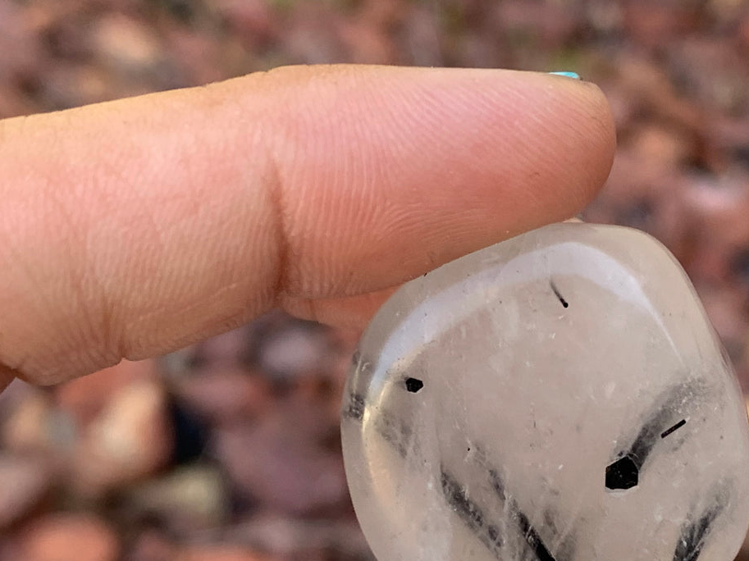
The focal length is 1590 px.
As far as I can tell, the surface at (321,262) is 4.7 in from the camera.
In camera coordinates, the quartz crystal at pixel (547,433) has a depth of 4.2 in.
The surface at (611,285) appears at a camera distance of 4.2 in.
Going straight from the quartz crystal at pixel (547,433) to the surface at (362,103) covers 1.2 in.
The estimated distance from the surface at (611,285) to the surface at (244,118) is 1.2 in.
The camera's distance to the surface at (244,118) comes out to 4.5 in.
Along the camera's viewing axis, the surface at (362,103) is 4.6 in out.
